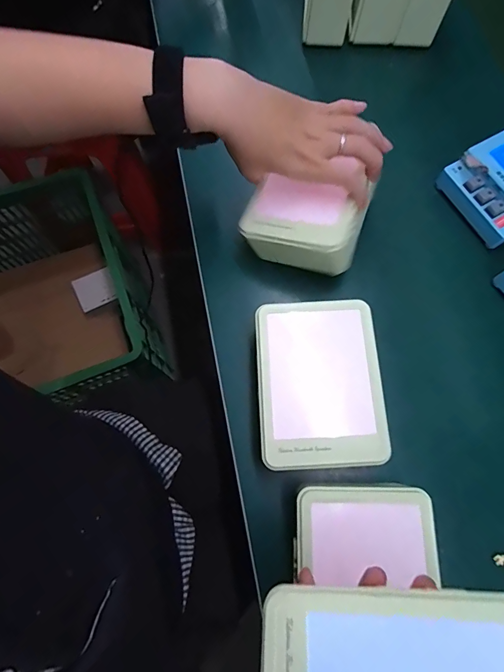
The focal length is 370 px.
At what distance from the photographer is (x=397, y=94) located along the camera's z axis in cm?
46.7

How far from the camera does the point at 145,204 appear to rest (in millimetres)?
1040

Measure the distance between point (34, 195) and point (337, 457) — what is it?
873 millimetres

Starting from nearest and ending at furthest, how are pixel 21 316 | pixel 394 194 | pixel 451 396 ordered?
pixel 451 396 → pixel 394 194 → pixel 21 316

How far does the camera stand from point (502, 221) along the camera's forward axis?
1.232ft

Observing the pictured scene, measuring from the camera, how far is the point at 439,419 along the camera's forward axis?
1.230 feet

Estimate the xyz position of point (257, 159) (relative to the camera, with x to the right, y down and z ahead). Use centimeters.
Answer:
(0.5, -15.0, 30.8)

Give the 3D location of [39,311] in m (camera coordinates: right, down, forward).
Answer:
(-0.530, -0.062, 0.945)

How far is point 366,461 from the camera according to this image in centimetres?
29.9

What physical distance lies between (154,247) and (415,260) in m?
0.90

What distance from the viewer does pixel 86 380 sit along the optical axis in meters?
0.73

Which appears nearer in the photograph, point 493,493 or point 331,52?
point 493,493

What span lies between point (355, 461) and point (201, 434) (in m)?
0.28

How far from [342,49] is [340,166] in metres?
0.30

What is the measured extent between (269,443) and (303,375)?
114mm

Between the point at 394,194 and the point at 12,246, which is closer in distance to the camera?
the point at 394,194

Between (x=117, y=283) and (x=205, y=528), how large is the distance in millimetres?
535

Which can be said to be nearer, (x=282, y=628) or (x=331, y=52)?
(x=282, y=628)

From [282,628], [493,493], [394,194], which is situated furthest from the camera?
[394,194]

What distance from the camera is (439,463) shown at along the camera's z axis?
359 mm

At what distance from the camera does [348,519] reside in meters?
0.38

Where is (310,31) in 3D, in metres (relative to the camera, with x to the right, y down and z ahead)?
(0.076, -0.396, 0.461)

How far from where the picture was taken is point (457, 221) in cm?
41.4
